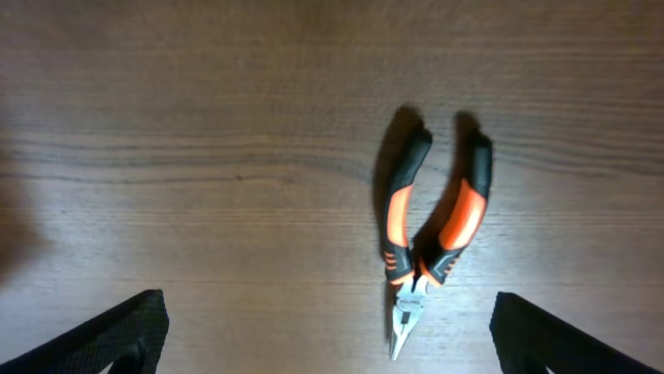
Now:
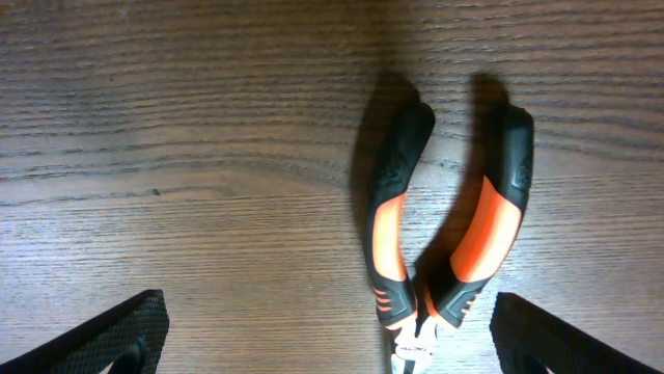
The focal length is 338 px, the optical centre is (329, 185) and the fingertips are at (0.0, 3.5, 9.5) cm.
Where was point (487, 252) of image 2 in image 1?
[462, 229]
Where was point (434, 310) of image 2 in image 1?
[426, 270]
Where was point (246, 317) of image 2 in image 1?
[286, 277]
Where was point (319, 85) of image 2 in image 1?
[359, 114]
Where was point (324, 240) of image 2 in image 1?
[352, 218]
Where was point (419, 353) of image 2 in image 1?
[413, 306]
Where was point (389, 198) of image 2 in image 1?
[400, 189]
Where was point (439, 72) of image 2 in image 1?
[436, 110]
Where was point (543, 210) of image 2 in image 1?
[502, 204]
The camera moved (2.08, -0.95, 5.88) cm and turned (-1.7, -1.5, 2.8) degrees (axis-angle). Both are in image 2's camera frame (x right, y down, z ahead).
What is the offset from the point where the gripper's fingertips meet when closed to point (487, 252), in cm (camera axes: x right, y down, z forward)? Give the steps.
In image 1: (462, 229)
Lens distortion: small
Corrected for the turn = (462, 229) rotated by (1.7, 1.5, -2.8) degrees = (474, 212)
Disparity in y = 212 - 252 = -40 px
Pixels from centre = 212 - 185 = 27 px
Depth = (focal length × move down - pixels from centre × move ahead) / disparity = (338 × (-0.95) - 27 × 5.88) / (-40) = (-321.1 - 158.76) / (-40) = -479.86 / (-40) = 12.0 cm
Right of the camera = (x - centre x) × depth / focal length = (487 - 329) × 12.0 / 338 = 5.6 cm
Down from the camera = (y - centre y) × depth / focal length = (252 - 185) × 12.0 / 338 = 2.4 cm
From the fingertips = (right, down, depth) - fingertips = (5.6, 2.4, 12.0) - (0.0, 3.5, 9.5) = (5.6, -1.1, 2.5) cm
Between the fingers? no
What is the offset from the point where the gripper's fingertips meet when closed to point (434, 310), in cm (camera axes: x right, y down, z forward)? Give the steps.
In image 1: (426, 270)
Lens distortion: small
Corrected for the turn = (426, 270) rotated by (1.7, 1.5, -2.8) degrees = (439, 255)
Disparity in y = 255 - 310 = -55 px
Pixels from centre = 255 - 185 = 70 px
Depth = (focal length × move down - pixels from centre × move ahead) / disparity = (338 × (-0.95) - 70 × 5.88) / (-55) = (-321.1 - 411.6) / (-55) = -732.7 / (-55) = 13.3 cm
Right of the camera = (x - centre x) × depth / focal length = (434 - 329) × 13.3 / 338 = 4.1 cm
Down from the camera = (y - centre y) × depth / focal length = (310 - 185) × 13.3 / 338 = 4.9 cm
From the fingertips = (right, down, depth) - fingertips = (4.1, 4.9, 13.3) - (0.0, 3.5, 9.5) = (4.1, 1.4, 3.8) cm
Between the fingers? no
